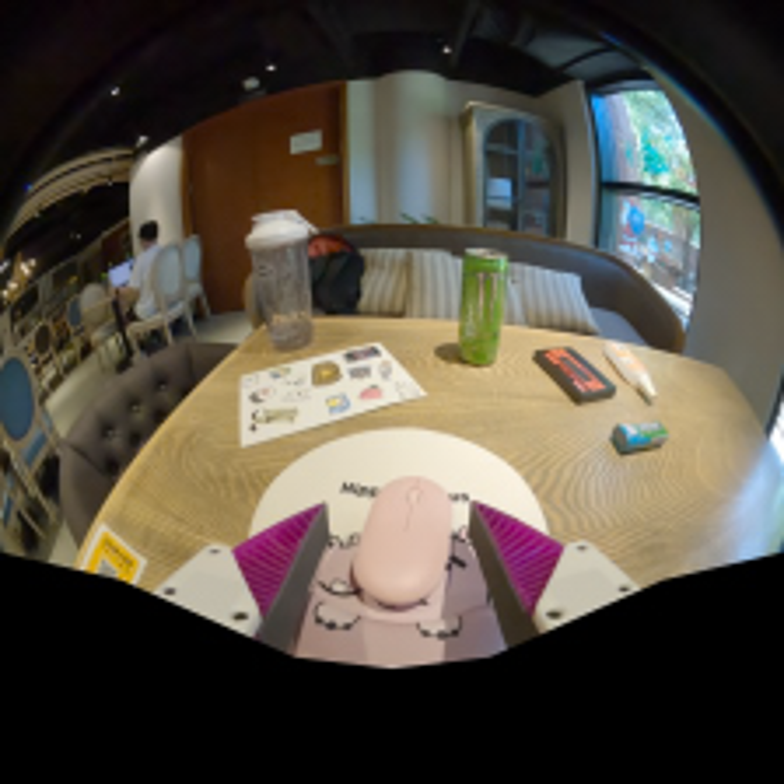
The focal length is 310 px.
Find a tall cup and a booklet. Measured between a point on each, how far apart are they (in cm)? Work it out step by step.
Tall cup: at (274, 243), depth ≈ 36.1 cm
Booklet: at (281, 400), depth ≈ 35.9 cm
Difference across the image ≈ 21.5 cm
Depth difference = 36.1 − 35.9 = 0.2 cm
Total distance = √(difference across the image² + depth difference²) = √(21.5² + 0.2²) = 21.5 cm
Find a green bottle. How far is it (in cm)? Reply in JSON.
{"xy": [484, 299], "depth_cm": 35.9}
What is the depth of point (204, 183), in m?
2.171
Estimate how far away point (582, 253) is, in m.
1.151
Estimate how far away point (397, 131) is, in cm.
197.6
